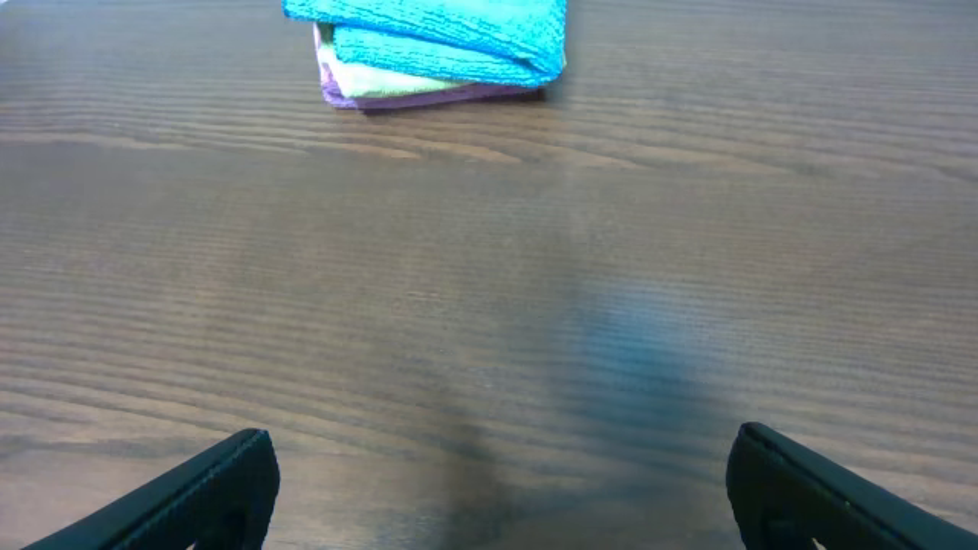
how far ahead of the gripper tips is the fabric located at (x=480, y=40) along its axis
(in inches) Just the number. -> 9.3
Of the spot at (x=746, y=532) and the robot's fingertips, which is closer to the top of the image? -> the robot's fingertips
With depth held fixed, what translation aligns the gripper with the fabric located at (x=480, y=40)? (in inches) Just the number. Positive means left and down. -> 0.2, -2.7
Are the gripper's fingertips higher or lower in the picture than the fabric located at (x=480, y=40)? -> lower
